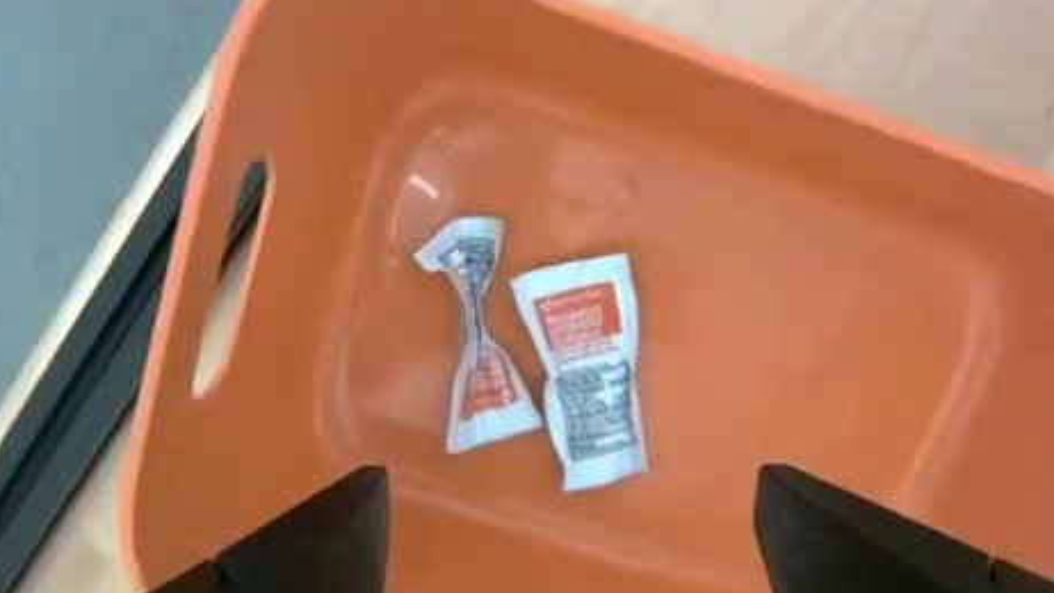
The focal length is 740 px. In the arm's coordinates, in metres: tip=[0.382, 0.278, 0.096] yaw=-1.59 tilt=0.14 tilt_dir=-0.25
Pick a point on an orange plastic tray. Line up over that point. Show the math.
Orange plastic tray: at (838, 334)
Where the gripper would land: (529, 363)
Offset right in the picture ≈ 0.082 m
Offset up in the picture ≈ 0.008 m
Picture right, in the arm's axes = (cos(yaw), sin(yaw)) = (cos(-1.59), sin(-1.59)) = (-0.019, -1.000)
Picture up, in the arm's axes = (-sin(yaw), cos(yaw)) = (1.000, -0.019)
Move = offset right · picture right + offset up · picture up = 0.082 · (-0.019, -1.000) + 0.008 · (1.000, -0.019) = (0.006, -0.082) m
New position = tip + move = (0.382, 0.278) + (0.006, -0.082) = (0.388, 0.196) m
Distance to move = √(0.006² + (-0.082)²) = 0.082 m
Lined up to begin with (within 0.02 m)? 0.082 ≥ 0.02, so no
